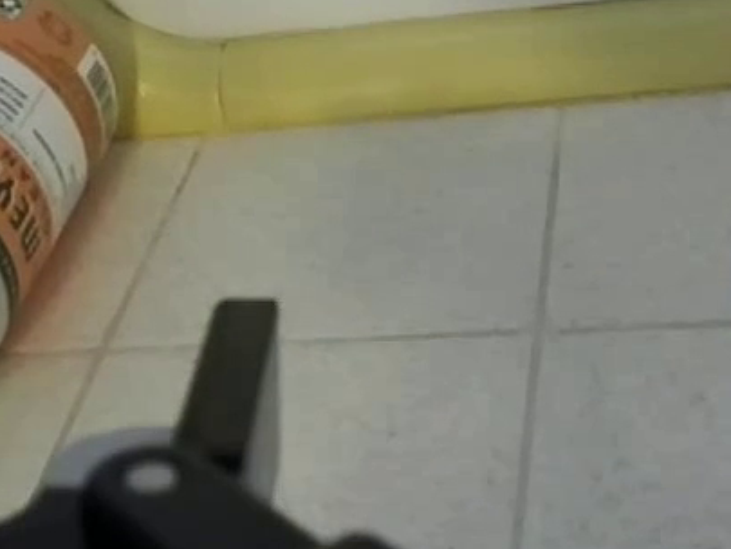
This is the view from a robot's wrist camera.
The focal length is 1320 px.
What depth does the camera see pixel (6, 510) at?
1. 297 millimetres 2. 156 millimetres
1. 297 millimetres
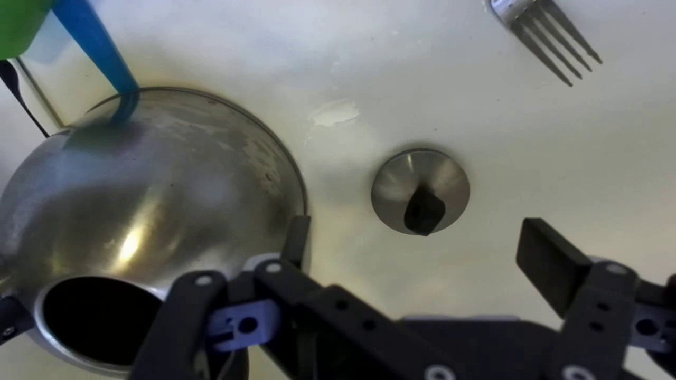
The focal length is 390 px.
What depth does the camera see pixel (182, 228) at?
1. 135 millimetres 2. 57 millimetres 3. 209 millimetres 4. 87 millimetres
3. 209 millimetres
